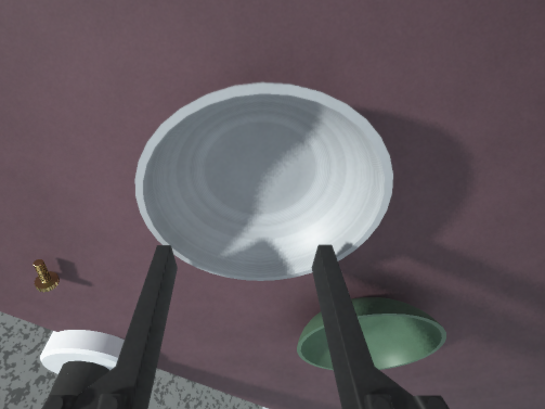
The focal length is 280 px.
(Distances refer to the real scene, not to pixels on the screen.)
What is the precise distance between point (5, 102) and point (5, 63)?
0.058ft

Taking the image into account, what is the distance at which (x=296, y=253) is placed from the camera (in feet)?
0.489

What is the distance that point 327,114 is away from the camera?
0.102 m

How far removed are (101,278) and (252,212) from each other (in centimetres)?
13.3

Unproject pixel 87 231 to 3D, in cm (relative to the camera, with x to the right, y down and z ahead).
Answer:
(-11.5, 1.7, 15.8)

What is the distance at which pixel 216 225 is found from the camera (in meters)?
0.146

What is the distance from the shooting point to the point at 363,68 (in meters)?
0.110

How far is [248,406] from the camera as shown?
2.381ft

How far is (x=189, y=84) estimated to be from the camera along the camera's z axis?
107 millimetres

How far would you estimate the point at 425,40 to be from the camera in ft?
0.345

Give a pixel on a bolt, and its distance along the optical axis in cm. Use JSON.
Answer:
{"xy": [44, 277], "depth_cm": 17.2}

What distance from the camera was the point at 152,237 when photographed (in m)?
0.165

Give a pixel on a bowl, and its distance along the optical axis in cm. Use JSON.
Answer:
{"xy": [263, 180], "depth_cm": 13.6}

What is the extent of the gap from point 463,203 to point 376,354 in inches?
6.44

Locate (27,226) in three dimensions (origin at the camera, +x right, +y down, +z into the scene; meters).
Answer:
(-0.150, 0.013, 0.152)

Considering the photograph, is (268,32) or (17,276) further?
(17,276)

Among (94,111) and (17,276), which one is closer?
(94,111)

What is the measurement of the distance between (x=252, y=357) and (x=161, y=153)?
0.273m
